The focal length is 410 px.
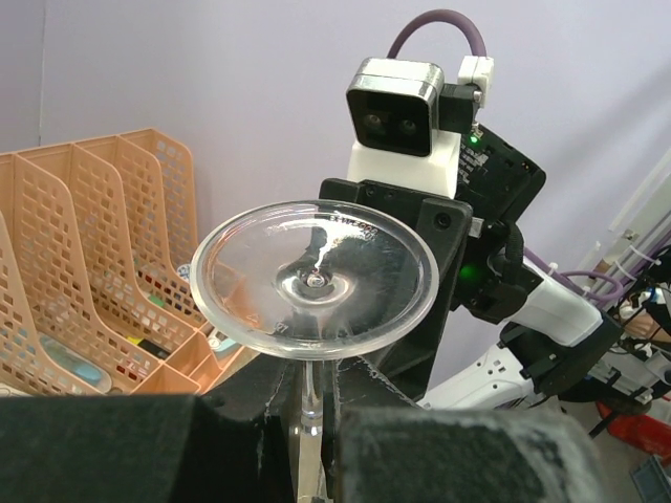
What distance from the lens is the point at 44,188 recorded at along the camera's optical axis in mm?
484

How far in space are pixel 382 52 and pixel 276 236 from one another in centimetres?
57.7

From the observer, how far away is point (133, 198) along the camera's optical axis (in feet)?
2.125

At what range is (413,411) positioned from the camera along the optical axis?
0.110 ft

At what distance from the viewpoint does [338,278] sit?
121 millimetres

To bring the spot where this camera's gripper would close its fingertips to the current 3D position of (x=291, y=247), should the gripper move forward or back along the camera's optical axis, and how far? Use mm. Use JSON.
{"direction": "back", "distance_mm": 22}

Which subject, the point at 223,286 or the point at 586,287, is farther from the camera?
the point at 586,287

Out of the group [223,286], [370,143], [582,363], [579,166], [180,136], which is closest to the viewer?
[223,286]

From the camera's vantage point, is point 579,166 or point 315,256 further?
point 579,166

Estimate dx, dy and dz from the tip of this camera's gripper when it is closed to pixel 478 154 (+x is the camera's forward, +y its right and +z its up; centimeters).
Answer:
(10.3, 9.3, 8.7)

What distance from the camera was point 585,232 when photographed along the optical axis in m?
0.711

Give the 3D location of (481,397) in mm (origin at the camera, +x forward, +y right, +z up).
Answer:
(505, 175, -177)

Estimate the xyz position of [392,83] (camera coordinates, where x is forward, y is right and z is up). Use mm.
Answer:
(182, 23, 77)

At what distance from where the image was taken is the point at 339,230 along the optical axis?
132 mm

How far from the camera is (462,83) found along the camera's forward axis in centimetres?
19.2

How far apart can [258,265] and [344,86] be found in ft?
1.925

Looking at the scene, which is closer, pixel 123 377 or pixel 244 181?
pixel 123 377

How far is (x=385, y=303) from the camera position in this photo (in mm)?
112

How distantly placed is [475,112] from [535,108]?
20.77 inches

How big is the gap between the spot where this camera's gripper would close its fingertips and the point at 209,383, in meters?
0.552

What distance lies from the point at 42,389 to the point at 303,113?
0.538m

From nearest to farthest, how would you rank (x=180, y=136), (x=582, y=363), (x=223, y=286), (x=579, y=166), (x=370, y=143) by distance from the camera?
(x=223, y=286) < (x=370, y=143) < (x=582, y=363) < (x=579, y=166) < (x=180, y=136)

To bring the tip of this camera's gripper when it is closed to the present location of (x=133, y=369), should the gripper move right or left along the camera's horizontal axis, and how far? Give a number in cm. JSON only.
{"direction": "left", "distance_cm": 29.0}

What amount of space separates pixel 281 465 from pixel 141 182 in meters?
0.660

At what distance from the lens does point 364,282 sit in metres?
0.119

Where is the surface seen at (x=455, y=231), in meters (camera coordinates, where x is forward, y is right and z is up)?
(0.184, 0.052, 0.011)

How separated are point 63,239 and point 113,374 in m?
0.212
